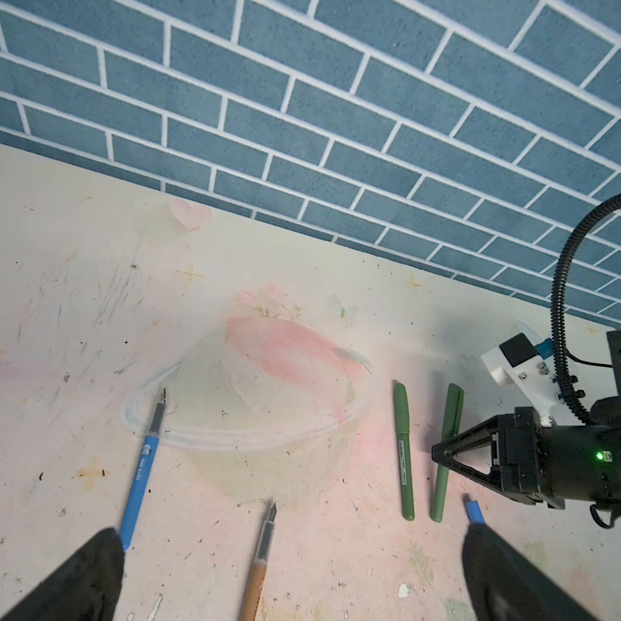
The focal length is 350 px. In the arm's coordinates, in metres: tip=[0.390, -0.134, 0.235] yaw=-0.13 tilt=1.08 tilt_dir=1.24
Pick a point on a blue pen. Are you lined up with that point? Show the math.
Blue pen: at (150, 445)
Where the gripper would land if it went straight down: (187, 571)
Offset right in the image ≈ -0.044 m
Offset up in the image ≈ 0.085 m
Image right, in the arm's axes = (cos(yaw), sin(yaw)) = (cos(-0.13), sin(-0.13)) = (0.992, -0.130)
Image up, in the arm's axes = (-sin(yaw), cos(yaw)) = (0.130, 0.992)
Move = offset right × image right + offset up × image up = -0.044 × (0.992, -0.130) + 0.085 × (0.130, 0.992) = (-0.033, 0.090) m
Goal = tip + move = (0.390, -0.134) + (-0.033, 0.090) = (0.357, -0.044) m
Distance to move = √((-0.033)² + 0.090²) = 0.096 m
Lined up (within 0.02 m)? 0.096 ≥ 0.02, so no
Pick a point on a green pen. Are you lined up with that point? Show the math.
Green pen: at (402, 415)
Where the gripper would land if it went straight down: (187, 571)
Offset right in the image ≈ 0.215 m
Offset up in the image ≈ 0.138 m
Image right, in the arm's axes = (cos(yaw), sin(yaw)) = (cos(-0.13), sin(-0.13)) = (0.992, -0.130)
Image up, in the arm's axes = (-sin(yaw), cos(yaw)) = (0.130, 0.992)
Move = offset right × image right + offset up × image up = 0.215 × (0.992, -0.130) + 0.138 × (0.130, 0.992) = (0.231, 0.109) m
Goal = tip + move = (0.390, -0.134) + (0.231, 0.109) = (0.621, -0.025) m
Distance to move = √(0.231² + 0.109²) = 0.255 m
Lined up (within 0.02 m)? 0.255 ≥ 0.02, so no
